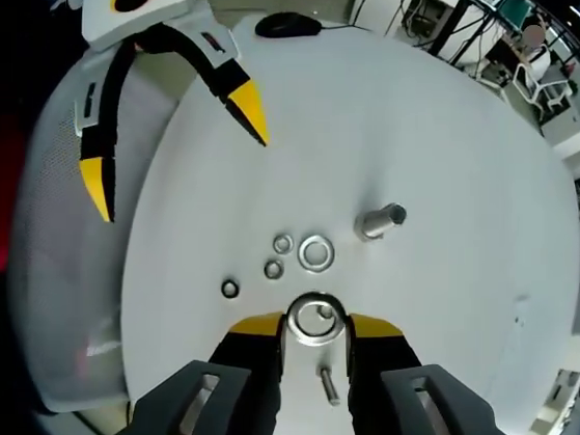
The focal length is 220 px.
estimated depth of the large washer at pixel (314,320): 19.4 centimeters
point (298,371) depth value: 18.3 centimeters
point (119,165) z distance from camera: 21.6 centimeters
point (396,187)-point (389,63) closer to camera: point (396,187)
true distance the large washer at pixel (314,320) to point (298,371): 6.0 centimeters
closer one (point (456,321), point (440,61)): point (456,321)
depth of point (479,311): 19.2 centimeters
